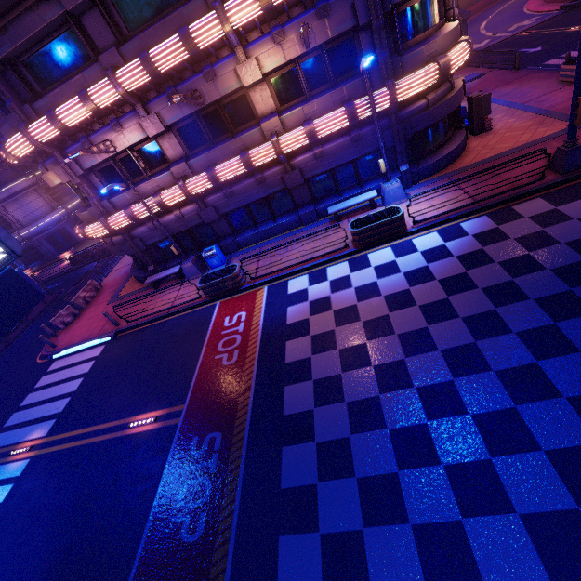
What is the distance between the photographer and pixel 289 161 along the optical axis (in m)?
14.6

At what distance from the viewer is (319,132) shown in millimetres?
12972

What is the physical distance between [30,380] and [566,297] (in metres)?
23.7

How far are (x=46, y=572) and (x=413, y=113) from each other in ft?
66.2

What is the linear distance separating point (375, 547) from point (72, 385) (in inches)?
585

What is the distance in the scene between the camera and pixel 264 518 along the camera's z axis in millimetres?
6721

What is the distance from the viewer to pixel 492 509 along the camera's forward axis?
17.5 feet

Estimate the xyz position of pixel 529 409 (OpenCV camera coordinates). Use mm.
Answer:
(5017, 2494, 6220)

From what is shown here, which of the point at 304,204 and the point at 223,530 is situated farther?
the point at 304,204

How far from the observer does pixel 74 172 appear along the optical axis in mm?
14937

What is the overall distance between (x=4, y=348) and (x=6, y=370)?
13.7 feet

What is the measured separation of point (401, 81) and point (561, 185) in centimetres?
724

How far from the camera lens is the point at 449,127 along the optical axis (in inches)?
624

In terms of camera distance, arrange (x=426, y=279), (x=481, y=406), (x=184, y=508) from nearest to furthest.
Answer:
(x=481, y=406)
(x=184, y=508)
(x=426, y=279)

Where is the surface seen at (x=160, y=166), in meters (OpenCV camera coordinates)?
(-6.70, -6.38, 15.35)

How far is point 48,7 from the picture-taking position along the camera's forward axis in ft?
37.0

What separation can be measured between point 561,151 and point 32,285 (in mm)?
16521

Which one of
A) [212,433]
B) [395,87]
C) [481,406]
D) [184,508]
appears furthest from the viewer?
[395,87]

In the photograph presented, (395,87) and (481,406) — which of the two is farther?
(395,87)

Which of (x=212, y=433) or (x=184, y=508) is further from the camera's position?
(x=212, y=433)

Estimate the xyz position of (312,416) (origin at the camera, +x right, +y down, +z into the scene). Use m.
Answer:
(0.61, 3.43, 8.07)

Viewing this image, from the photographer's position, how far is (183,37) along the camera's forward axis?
11.0m

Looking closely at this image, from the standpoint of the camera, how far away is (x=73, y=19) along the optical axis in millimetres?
11806
